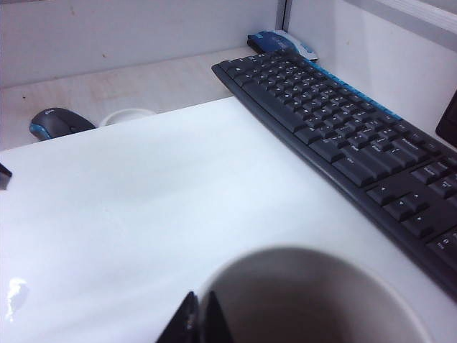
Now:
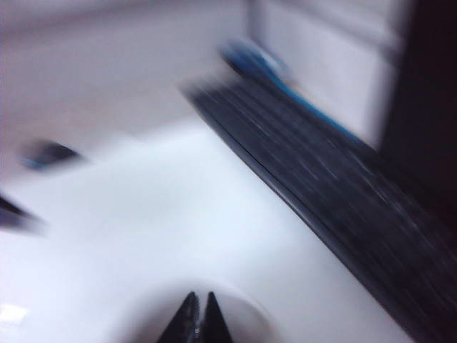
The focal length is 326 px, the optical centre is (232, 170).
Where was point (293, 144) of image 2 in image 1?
[326, 114]
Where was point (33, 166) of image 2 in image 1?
[42, 133]
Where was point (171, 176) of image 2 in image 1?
[195, 143]
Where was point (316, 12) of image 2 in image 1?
out of view
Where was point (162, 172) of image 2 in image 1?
[186, 139]
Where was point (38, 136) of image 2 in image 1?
[49, 104]
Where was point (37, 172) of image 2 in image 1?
[49, 137]
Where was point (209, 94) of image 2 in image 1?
[233, 64]
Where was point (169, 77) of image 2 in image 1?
[186, 52]
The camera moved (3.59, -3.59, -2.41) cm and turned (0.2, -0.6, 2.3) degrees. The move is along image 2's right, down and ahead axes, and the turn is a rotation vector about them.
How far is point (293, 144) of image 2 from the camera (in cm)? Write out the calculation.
Match in image 1: (326, 114)
Lens distortion: small
Corrected for the turn = (326, 114) rotated by (-0.2, 0.6, -2.3) degrees = (327, 111)
Parallax in x = 327 − 293 = 34 px
Pixels from centre = 327 − 232 = 95 px
Depth = (focal length × move right − pixels from centre × move ahead) / parallax = (326 × 3.59 − 95 × (-2.41)) / 34 = (1170.34 − (-228.95)) / 34 = 1399.29 / 34 = 41.2 cm
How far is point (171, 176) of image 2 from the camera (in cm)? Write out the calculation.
Match in image 1: (195, 143)
Lens distortion: small
Corrected for the turn = (195, 143) rotated by (-0.2, 0.6, -2.3) degrees = (197, 146)
Parallax in y = 146 − 176 = -30 px
Pixels from centre = 146 − 170 = -24 px
Depth = (focal length × move down − pixels from centre × move ahead) / parallax = (326 × (-3.59) − (-24) × (-2.41)) / (-30) = (-1170.34 − 57.84) / (-30) = -1228.18 / (-30) = 40.9 cm
